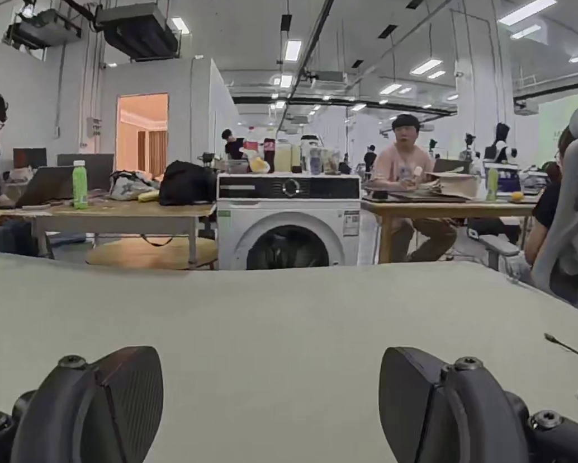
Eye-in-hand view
The surface at x=26, y=313 lies at a distance from the surface at x=287, y=253 of about 1047mm.
Between the surface at x=378, y=196 and the surface at x=290, y=425, the one more in the foreground is the surface at x=290, y=425.
The picture puts the surface at x=427, y=45 at a depth of 6512mm.
The distance from the camera to the surface at x=26, y=313 is 521mm.
The scene depth at the surface at x=197, y=278 is 886mm.
The camera is separated from the surface at x=237, y=321 by 621mm.
